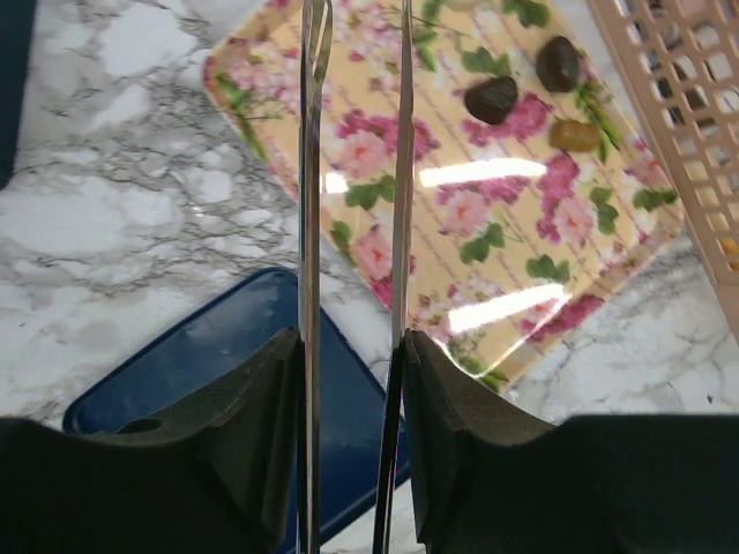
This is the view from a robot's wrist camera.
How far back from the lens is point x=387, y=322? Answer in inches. It's about 12.8 in away.
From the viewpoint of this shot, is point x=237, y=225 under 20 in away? yes
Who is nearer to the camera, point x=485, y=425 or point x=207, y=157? Point x=485, y=425 is nearer the lens.
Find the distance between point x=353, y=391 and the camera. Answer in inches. The camera is 12.7 in from point x=353, y=391.
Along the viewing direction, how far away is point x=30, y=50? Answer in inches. Somewhere near 10.7 in.
